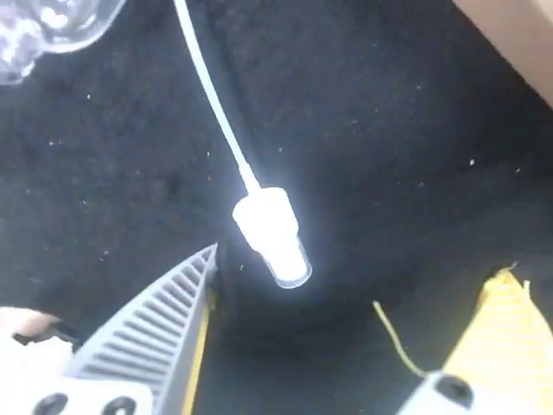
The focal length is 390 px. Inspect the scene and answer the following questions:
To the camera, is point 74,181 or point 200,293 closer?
point 200,293

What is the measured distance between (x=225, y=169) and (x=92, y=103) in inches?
2.33

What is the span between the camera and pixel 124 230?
0.184 metres

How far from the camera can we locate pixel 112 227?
18.4cm

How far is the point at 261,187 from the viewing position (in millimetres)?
172

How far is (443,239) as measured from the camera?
0.183 metres

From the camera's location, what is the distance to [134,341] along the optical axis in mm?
92

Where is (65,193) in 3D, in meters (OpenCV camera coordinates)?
(-0.090, -0.004, 0.176)

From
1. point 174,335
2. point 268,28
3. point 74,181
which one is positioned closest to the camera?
point 174,335

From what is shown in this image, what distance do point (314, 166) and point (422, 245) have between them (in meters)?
0.065

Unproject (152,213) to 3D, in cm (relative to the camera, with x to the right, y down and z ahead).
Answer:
(-5.2, 0.5, 18.0)

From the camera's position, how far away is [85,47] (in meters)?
0.149

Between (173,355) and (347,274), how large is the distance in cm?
11.8

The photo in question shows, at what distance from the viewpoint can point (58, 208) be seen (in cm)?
18.0

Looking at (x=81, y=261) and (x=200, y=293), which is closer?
(x=200, y=293)

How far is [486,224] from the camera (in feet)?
0.585

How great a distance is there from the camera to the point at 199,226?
18.2cm

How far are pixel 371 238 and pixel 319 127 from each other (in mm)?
59

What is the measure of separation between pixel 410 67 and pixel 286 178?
0.065 meters

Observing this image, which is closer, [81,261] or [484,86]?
[484,86]

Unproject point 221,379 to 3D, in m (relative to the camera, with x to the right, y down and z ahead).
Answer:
(-0.024, 0.095, 0.212)

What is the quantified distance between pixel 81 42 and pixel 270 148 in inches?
3.22

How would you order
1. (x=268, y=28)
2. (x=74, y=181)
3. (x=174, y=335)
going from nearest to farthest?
1. (x=174, y=335)
2. (x=268, y=28)
3. (x=74, y=181)
